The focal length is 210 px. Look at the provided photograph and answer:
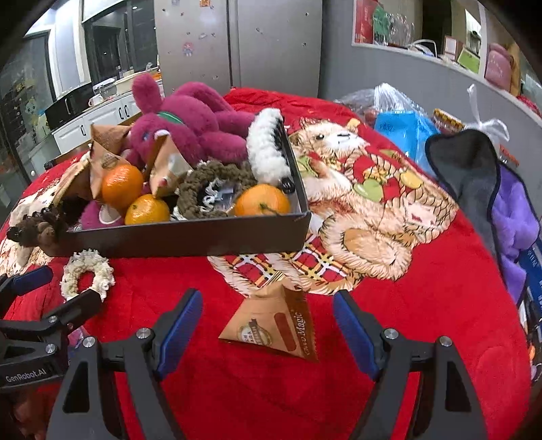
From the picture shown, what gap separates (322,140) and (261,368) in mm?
271

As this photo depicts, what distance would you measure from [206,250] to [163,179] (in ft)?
0.216

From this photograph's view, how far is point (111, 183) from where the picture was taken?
130 mm

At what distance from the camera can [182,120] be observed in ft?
0.554

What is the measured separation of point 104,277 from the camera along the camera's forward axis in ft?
0.420

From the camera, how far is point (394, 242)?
0.528 feet

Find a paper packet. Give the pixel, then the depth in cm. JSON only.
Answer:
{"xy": [271, 325], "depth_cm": 9.4}

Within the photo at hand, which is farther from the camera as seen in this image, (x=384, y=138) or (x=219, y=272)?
(x=384, y=138)

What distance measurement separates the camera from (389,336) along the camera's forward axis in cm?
6.8

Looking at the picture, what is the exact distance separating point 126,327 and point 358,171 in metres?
0.277

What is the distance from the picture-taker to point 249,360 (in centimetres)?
10.7

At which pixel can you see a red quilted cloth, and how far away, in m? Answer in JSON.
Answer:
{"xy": [420, 307], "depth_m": 0.120}

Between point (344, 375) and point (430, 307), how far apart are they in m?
0.088

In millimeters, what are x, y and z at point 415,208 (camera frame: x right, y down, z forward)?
(163, -28, 184)

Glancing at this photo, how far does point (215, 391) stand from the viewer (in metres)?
0.094

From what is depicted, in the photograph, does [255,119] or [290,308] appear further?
[255,119]

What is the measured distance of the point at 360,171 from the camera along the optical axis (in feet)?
0.731

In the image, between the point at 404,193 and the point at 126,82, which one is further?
the point at 126,82

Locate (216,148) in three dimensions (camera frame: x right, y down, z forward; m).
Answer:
(-0.049, -0.084, 0.188)
